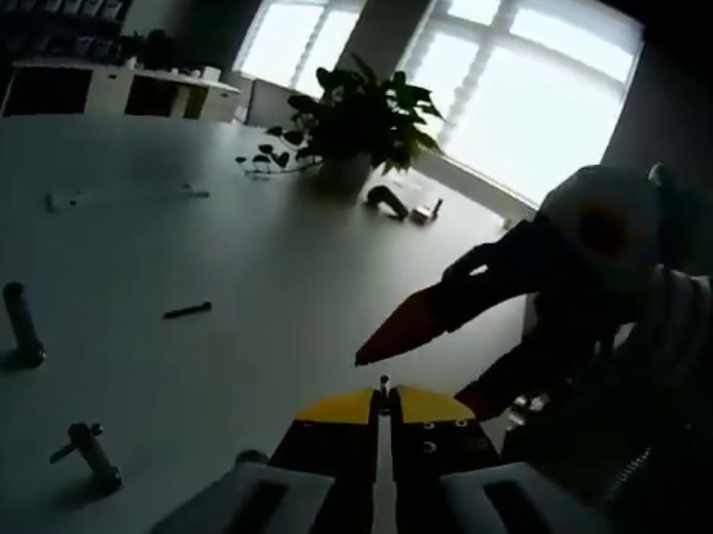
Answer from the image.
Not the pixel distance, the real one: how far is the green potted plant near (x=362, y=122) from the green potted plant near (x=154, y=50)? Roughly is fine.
3192 mm

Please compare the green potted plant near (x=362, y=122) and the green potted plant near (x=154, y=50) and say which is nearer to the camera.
the green potted plant near (x=362, y=122)

